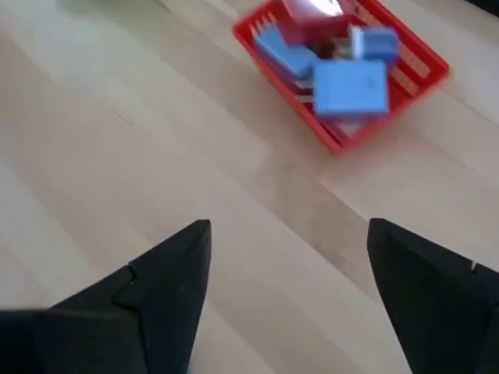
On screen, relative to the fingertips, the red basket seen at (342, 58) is higher.
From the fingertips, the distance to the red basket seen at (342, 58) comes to 23.3 centimetres.
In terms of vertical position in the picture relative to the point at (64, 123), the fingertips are further down.
